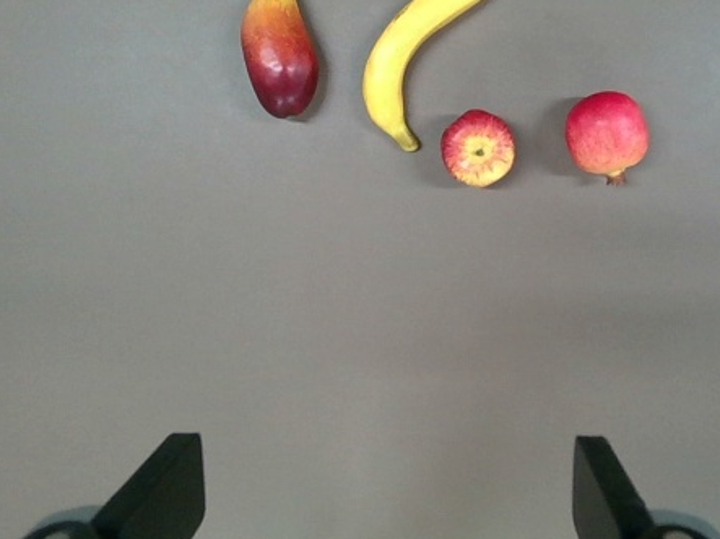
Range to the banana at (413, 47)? 23.0 inches
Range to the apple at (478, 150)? 22.3 inches
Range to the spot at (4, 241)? 28.4 inches
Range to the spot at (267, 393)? 28.3 inches
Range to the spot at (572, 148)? 22.4 inches
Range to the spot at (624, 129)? 21.0 inches
